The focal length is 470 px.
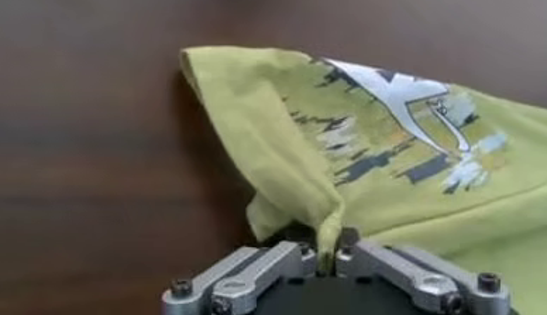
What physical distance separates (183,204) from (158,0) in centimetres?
13.0

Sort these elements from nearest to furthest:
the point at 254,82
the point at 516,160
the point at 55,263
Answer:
the point at 55,263 → the point at 254,82 → the point at 516,160

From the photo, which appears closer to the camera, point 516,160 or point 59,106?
point 59,106

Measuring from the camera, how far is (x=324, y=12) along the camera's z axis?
350 millimetres

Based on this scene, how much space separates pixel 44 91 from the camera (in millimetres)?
224

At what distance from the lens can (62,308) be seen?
18.9cm

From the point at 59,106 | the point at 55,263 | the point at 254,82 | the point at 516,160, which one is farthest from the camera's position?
the point at 516,160

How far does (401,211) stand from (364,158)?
38 mm

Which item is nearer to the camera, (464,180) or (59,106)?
(59,106)

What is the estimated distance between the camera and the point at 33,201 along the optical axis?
201 millimetres

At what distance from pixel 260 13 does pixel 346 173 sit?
12.7 cm

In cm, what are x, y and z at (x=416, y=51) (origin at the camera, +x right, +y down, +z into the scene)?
(12.2, -9.0, 38.2)

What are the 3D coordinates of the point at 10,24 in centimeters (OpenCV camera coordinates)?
(-12.9, -6.5, 23.1)

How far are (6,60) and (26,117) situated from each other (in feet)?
0.106

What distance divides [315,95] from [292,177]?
62 mm

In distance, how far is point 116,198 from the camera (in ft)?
0.710

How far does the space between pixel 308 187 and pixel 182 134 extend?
71mm

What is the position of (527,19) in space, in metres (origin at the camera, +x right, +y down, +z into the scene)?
(0.303, -0.164, 0.521)

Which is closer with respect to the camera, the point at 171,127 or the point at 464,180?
the point at 171,127

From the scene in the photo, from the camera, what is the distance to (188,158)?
0.242 meters

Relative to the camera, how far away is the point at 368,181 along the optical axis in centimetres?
27.7

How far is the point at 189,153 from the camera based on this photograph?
0.800ft

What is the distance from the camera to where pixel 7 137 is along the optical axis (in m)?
0.209
